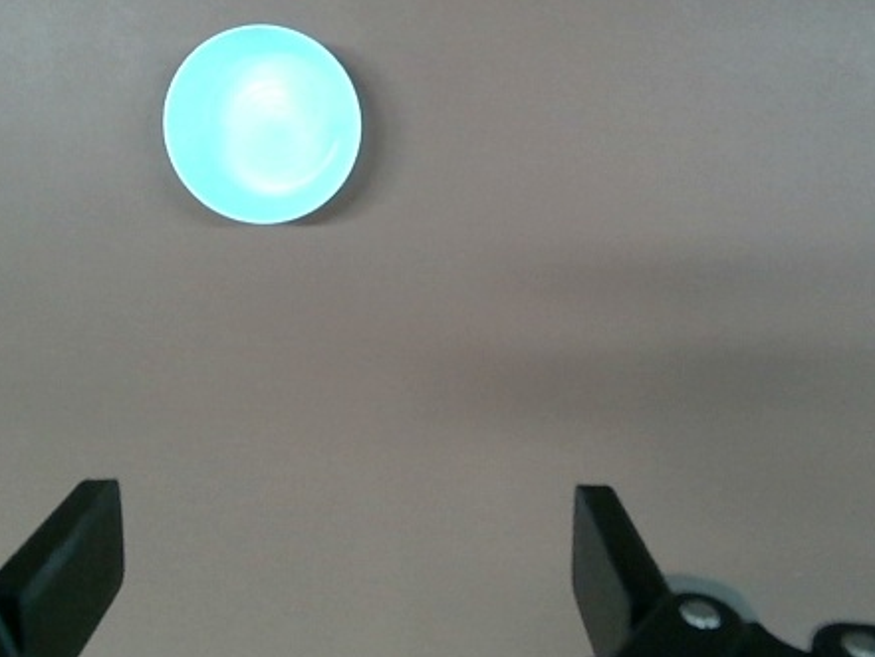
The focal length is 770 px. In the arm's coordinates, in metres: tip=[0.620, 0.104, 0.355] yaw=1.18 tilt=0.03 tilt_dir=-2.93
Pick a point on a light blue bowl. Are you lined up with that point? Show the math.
Light blue bowl: at (262, 112)
Spot straight below the gripper: (393, 262)
Gap right in the picture ≈ -0.083 m
Gap up in the picture ≈ 0.102 m
Picture right, in the arm's axes = (cos(yaw), sin(yaw)) = (cos(1.18), sin(1.18)) = (0.381, 0.925)
Picture up, in the arm's axes = (-sin(yaw), cos(yaw)) = (-0.925, 0.381)
Move = gap right · picture right + gap up · picture up = -0.083 · (0.381, 0.925) + 0.102 · (-0.925, 0.381) = (-0.126, -0.038) m
New position = tip + move = (0.620, 0.104) + (-0.126, -0.038) = (0.494, 0.066) m
Distance to move = √((-0.126)² + (-0.038)²) = 0.132 m
Lined up (within 0.02 m)? 0.132 ≥ 0.02, so no
